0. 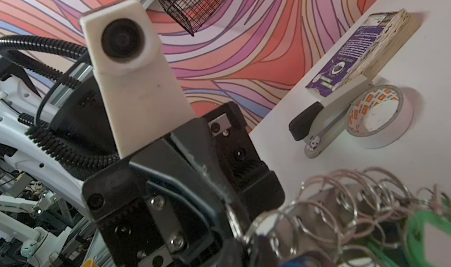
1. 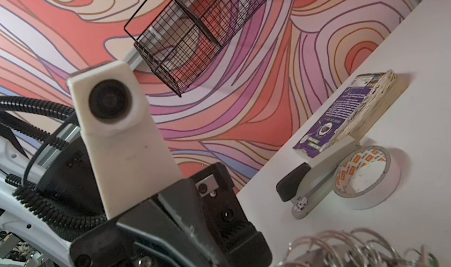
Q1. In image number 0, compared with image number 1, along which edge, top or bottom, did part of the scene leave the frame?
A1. Top

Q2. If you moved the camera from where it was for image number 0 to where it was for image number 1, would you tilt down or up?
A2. Up

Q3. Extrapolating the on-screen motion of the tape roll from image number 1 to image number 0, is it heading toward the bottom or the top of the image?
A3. The top

